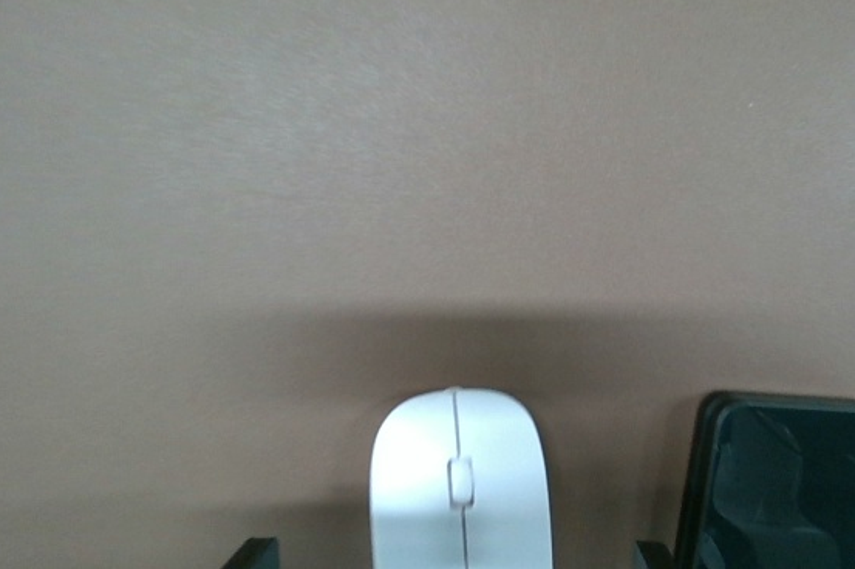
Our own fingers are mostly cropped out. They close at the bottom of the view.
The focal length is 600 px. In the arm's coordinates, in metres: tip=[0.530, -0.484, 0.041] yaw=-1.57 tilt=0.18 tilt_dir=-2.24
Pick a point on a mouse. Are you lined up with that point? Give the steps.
Mouse: pixel (459, 535)
Where the gripper would land: (452, 517)
Gap right in the picture ≈ 0.002 m
Gap up in the picture ≈ -0.006 m
Picture right, in the arm's axes = (cos(yaw), sin(yaw)) = (cos(-1.57), sin(-1.57)) = (0.001, -1.000)
Picture up, in the arm's axes = (-sin(yaw), cos(yaw)) = (1.000, 0.001)
Move = gap right × picture right + gap up × picture up = 0.002 × (0.001, -1.000) + (-0.006) × (1.000, 0.001) = (-0.006, -0.002) m
New position = tip + move = (0.530, -0.484) + (-0.006, -0.002) = (0.524, -0.486) m
Length of the move = √((-0.006)² + (-0.002)²) = 0.006 m
Lined up (within 0.02 m)? 0.006 < 0.02, so yes
